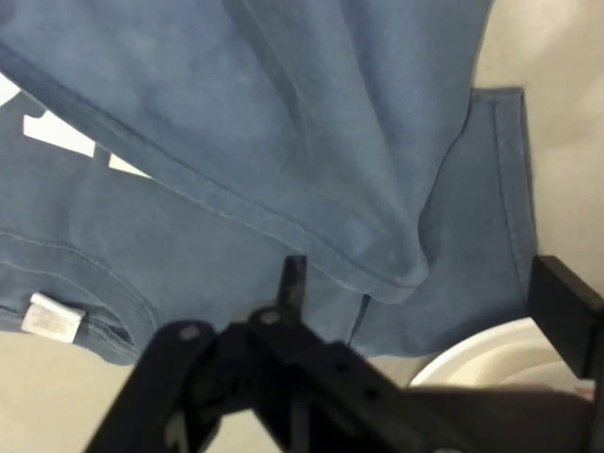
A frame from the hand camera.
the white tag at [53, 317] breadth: 4 centimetres
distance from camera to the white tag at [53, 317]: 34 centimetres
